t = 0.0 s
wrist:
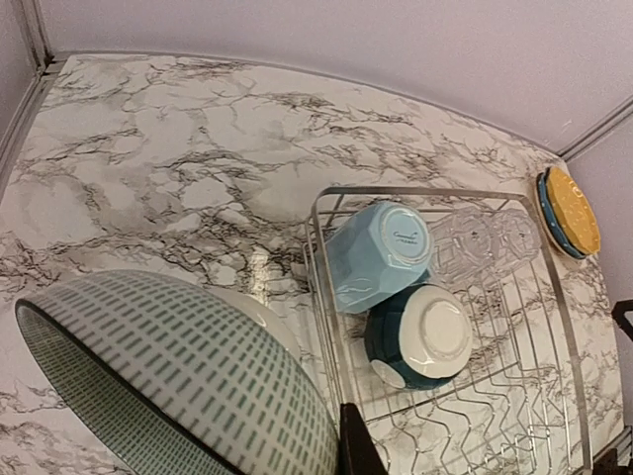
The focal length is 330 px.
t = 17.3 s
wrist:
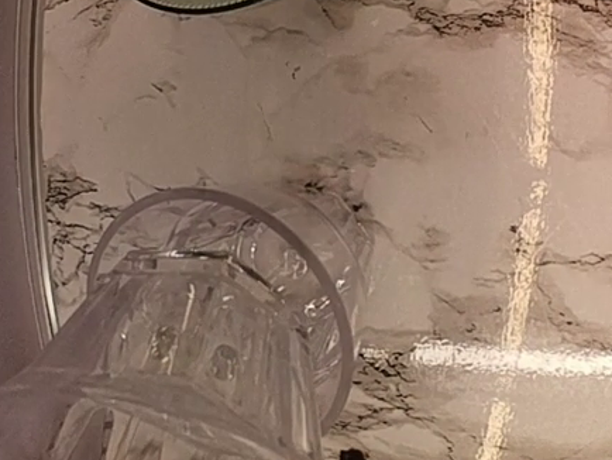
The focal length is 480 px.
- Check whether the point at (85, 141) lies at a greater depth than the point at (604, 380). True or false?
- true
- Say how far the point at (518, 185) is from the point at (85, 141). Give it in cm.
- approx 21.2 cm
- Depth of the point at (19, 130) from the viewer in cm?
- Somewhere near 24.9 cm.
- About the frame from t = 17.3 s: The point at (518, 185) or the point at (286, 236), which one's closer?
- the point at (518, 185)
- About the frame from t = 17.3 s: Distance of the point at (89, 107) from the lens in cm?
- Close to 22.8 cm.
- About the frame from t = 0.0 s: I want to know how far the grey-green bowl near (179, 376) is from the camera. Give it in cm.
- The depth is 4.8 cm.
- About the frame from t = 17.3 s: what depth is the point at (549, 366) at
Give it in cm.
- Looks like 18.5 cm.
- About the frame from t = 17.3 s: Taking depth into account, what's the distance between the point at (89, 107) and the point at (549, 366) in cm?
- 25.7 cm or so.
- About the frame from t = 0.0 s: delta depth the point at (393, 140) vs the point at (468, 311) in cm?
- Depth difference is 7.3 cm.
